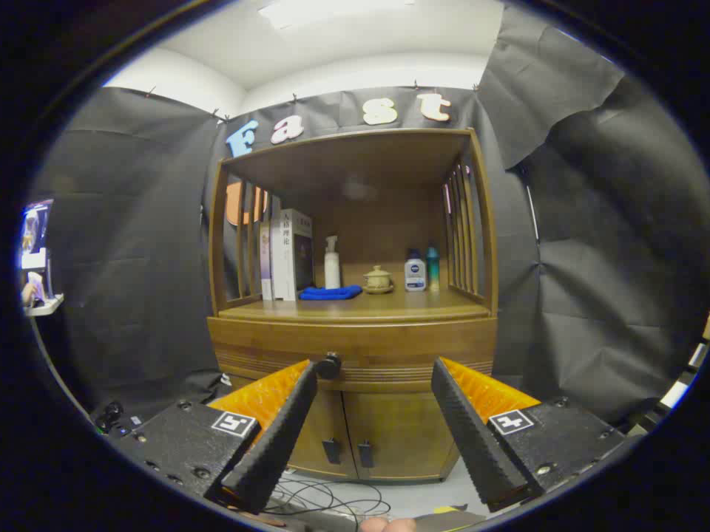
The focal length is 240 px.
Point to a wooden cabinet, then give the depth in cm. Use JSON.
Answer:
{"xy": [354, 369], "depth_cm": 38.0}

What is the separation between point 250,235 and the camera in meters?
0.59

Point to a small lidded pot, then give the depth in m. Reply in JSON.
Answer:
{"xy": [378, 279], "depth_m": 0.655}

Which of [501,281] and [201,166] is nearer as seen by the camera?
[501,281]

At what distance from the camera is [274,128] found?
45.34 inches

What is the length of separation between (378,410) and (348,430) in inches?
4.28

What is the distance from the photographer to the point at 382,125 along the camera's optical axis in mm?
1013

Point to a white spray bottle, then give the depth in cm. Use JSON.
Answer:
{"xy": [332, 263], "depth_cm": 70.8}

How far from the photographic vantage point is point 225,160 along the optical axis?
454 millimetres

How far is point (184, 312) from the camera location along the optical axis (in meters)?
1.06

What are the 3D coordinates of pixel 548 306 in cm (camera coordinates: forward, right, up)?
(70.1, 76.4, -18.4)

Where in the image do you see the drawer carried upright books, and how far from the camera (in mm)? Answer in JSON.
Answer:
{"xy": [286, 255], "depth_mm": 611}

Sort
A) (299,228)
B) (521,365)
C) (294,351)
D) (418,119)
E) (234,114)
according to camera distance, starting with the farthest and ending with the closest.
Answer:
(234,114)
(418,119)
(521,365)
(299,228)
(294,351)

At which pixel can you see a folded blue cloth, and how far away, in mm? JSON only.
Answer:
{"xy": [330, 292], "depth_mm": 612}

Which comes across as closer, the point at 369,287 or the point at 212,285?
the point at 212,285

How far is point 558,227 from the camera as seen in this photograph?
2.178 feet

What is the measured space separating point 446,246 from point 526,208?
0.54m

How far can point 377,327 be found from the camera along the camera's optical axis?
0.37m

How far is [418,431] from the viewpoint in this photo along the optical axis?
365 millimetres

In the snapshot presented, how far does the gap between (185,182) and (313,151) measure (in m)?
1.15

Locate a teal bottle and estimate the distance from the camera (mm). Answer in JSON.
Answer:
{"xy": [433, 267], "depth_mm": 682}

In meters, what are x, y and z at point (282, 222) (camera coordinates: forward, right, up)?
(0.613, -0.198, 0.135)

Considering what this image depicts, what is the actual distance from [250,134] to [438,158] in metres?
1.33
